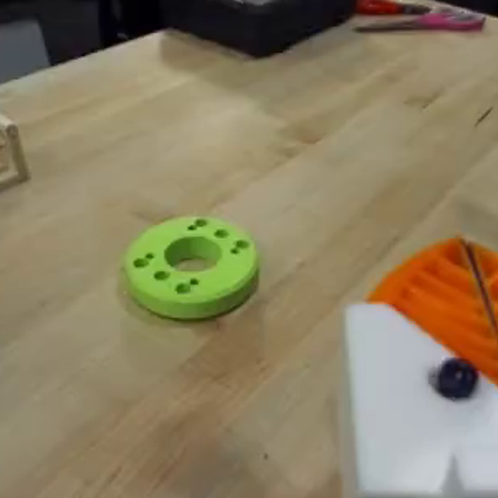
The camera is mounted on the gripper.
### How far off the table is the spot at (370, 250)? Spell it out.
Zero millimetres

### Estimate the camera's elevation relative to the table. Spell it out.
Two hundred eighty-seven millimetres

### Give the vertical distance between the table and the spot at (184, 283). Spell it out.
Twenty millimetres

